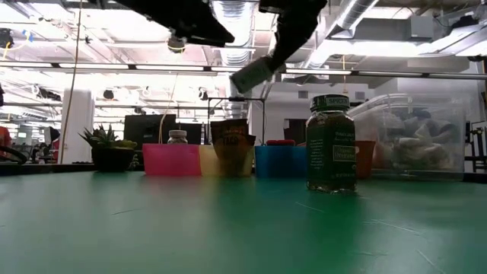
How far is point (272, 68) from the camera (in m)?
0.461
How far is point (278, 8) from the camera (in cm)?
44.0
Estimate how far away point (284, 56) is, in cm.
44.7
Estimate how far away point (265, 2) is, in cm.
43.8
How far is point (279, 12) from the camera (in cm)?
46.9
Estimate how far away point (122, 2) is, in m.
0.389
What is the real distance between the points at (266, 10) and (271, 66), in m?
0.110
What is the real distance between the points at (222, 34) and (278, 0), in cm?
11.0
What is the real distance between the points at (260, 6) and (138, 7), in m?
0.205
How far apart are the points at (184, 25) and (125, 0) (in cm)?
11.5
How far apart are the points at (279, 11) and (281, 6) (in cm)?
2.6
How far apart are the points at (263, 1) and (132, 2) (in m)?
0.216
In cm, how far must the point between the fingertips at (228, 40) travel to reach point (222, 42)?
3.0
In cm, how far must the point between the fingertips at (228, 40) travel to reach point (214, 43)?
3.7
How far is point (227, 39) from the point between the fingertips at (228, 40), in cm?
3.8
